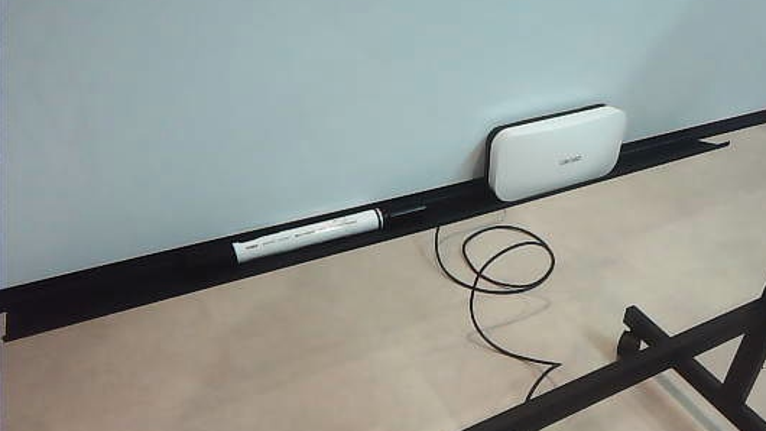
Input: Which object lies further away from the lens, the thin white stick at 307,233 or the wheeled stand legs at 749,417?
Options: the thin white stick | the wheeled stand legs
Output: the wheeled stand legs
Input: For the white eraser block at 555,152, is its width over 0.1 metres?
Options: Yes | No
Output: No
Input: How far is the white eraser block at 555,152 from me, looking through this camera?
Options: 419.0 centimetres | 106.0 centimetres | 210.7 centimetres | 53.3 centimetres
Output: 53.3 centimetres
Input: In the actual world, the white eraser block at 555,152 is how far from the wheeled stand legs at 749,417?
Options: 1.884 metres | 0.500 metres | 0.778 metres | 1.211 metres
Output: 0.778 metres
